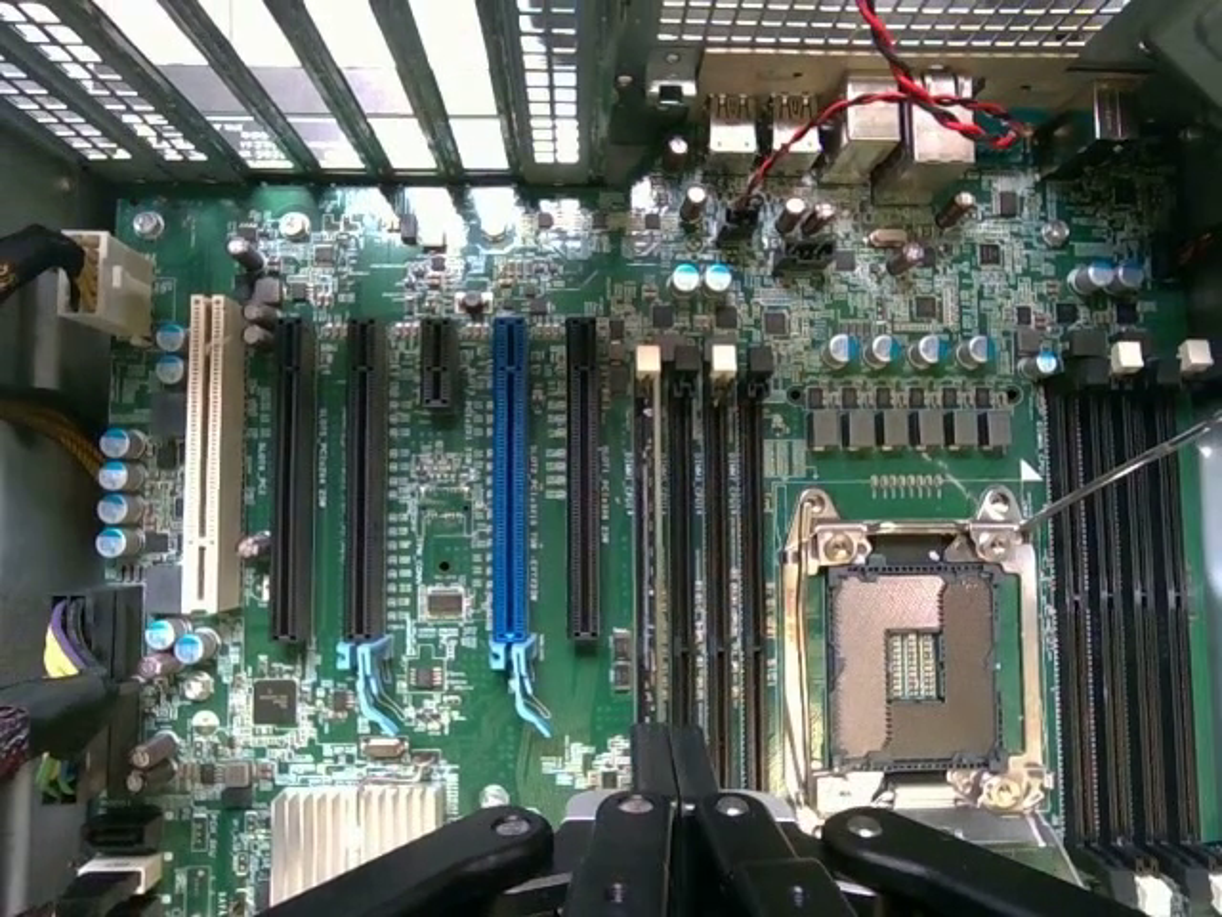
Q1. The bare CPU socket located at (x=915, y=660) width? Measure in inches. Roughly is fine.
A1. Just about 2 inches.

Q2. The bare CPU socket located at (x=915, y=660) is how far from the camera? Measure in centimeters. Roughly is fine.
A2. That's 22 centimeters.

